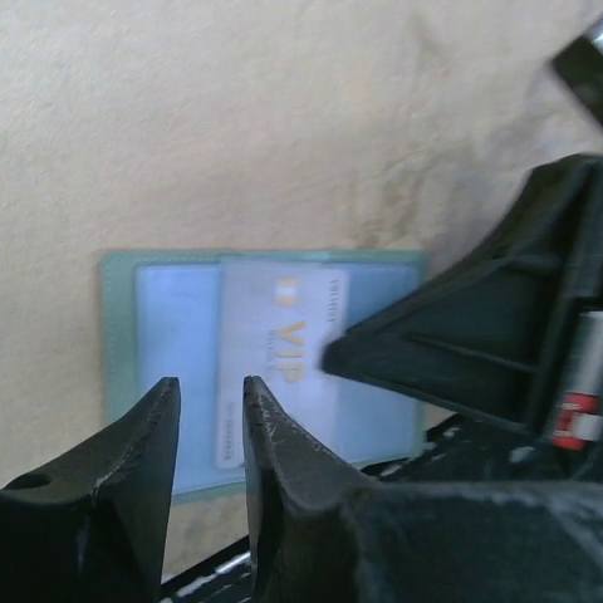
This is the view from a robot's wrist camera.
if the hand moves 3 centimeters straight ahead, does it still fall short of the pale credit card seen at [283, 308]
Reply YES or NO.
YES

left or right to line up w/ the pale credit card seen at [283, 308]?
right

